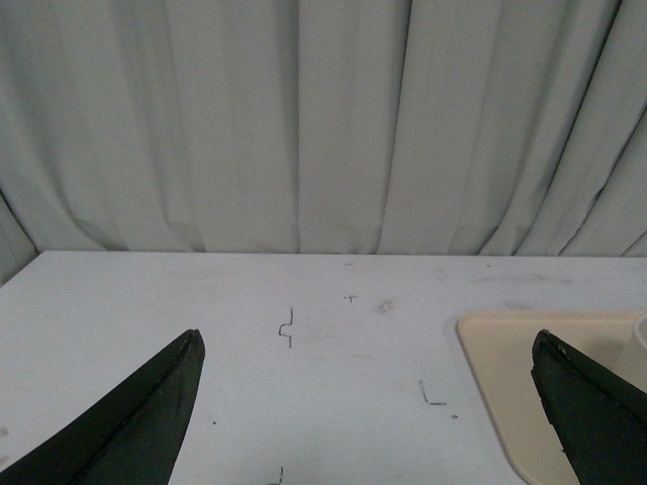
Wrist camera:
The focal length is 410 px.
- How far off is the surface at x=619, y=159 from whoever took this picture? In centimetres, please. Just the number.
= 53.9
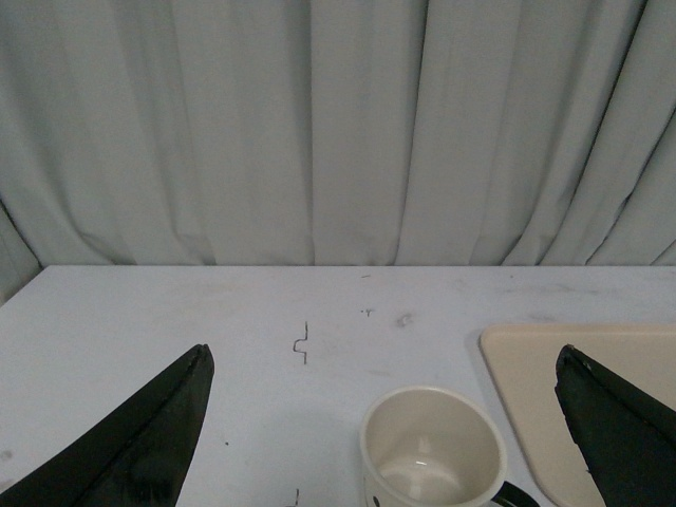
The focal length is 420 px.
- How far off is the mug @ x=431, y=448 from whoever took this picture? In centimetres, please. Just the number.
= 34.5
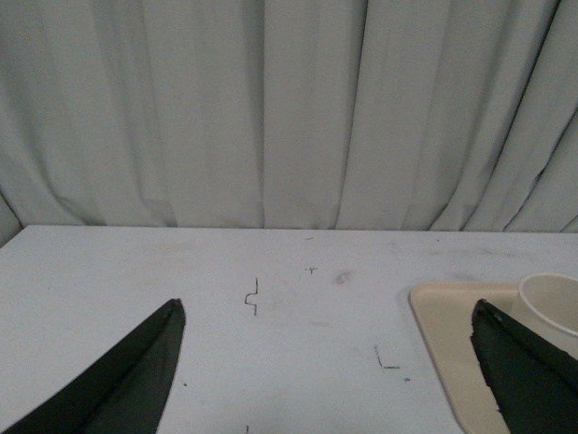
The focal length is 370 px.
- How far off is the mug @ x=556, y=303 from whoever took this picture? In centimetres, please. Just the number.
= 41.0
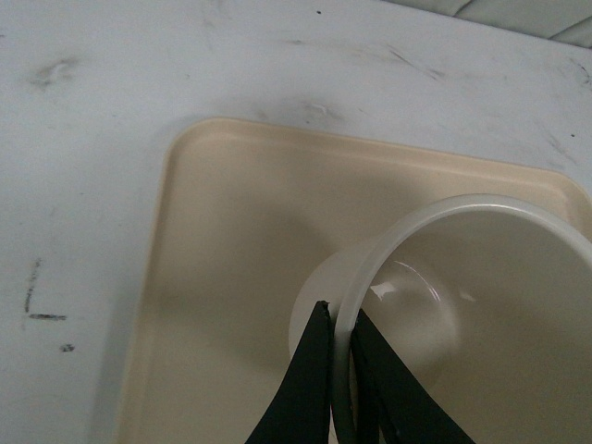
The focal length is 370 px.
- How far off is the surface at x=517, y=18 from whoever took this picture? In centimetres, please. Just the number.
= 32.9
